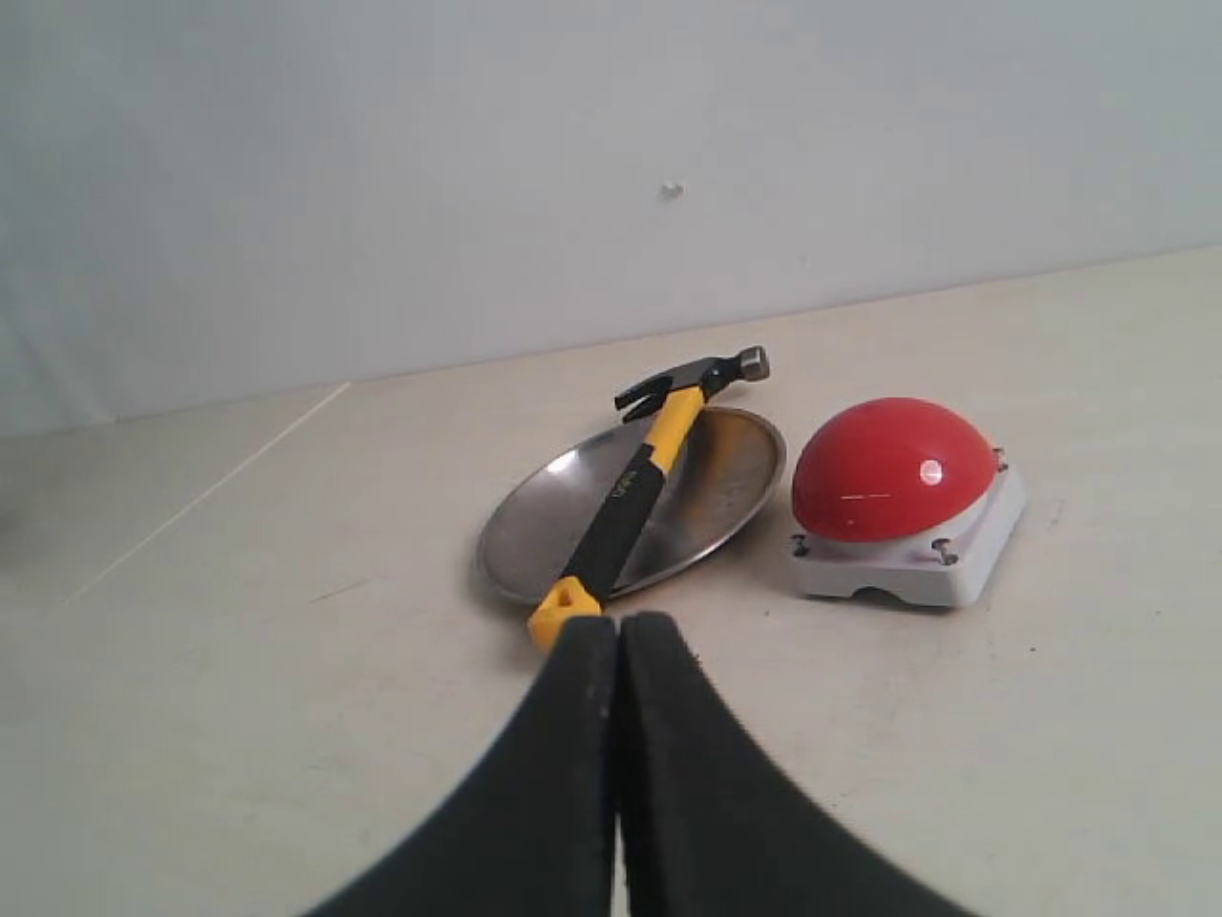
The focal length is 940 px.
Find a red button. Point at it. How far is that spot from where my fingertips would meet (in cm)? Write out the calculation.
Where the fingertips would meet: at (620, 683), depth ≈ 12.0 cm
Red button: at (892, 467), depth ≈ 41.0 cm
Ahead = object depth − fingertip depth = 41.0 − 12.0 = 29.0 cm
Right of the fingertips ≈ 12.2 cm
Down from the fingertips ≈ -1.3 cm
Straight-line distance = √(ahead² + right² + down²) = √(29.0² + 12.2² + (-1.3)²) = 31.5 cm
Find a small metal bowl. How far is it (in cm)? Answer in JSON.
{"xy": [728, 472], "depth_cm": 58.1}
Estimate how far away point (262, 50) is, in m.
0.876
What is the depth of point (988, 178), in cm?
64.1
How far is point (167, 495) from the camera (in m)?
1.024
